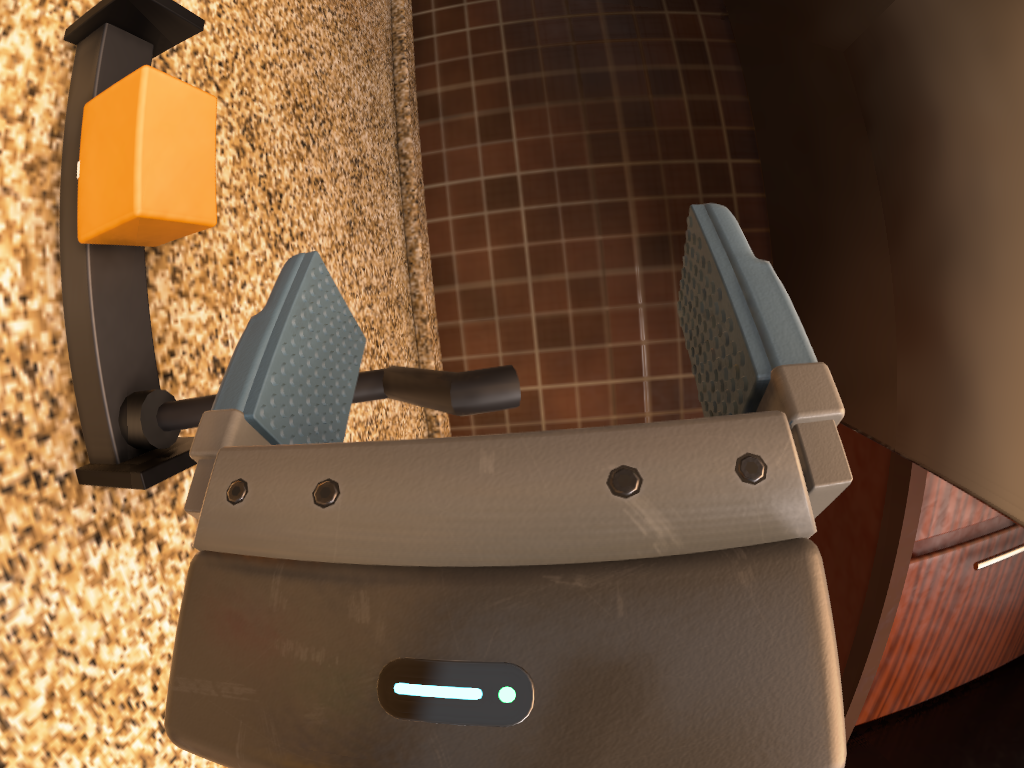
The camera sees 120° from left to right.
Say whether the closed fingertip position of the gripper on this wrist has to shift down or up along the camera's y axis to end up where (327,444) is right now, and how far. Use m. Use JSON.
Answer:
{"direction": "down", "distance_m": 0.038}

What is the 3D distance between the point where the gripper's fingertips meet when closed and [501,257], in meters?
0.685

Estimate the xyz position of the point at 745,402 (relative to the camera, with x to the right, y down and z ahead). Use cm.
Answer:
(4.3, 0.3, 8.4)

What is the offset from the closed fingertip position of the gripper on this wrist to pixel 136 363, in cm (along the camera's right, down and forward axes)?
(-18.1, 1.9, 6.1)

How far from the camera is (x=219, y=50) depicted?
0.262 metres

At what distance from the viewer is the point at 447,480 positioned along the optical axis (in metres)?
0.067

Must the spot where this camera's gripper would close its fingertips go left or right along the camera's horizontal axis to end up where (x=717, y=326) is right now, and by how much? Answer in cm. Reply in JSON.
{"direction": "right", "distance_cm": 4.4}

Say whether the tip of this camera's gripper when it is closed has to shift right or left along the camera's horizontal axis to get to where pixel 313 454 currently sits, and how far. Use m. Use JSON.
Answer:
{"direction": "left", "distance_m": 0.030}

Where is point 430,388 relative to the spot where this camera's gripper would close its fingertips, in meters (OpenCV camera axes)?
(-0.028, 0.030, 0.049)

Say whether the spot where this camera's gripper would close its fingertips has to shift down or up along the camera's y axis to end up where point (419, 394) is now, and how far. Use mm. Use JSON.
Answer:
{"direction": "down", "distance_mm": 33}

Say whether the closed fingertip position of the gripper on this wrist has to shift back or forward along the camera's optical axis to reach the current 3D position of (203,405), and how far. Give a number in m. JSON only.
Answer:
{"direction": "forward", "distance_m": 0.063}

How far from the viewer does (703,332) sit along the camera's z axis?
0.354ft

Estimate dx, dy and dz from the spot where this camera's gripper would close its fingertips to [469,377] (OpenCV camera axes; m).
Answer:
(-0.013, 0.026, 0.041)

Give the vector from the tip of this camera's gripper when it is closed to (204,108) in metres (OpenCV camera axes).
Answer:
(-0.144, -0.101, 0.046)

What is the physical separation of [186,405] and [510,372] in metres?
0.149

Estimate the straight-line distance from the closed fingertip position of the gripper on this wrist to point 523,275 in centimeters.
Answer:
67.9

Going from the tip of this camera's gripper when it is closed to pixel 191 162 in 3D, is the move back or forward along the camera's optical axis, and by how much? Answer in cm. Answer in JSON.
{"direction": "forward", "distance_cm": 4.3}

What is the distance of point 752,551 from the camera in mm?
54
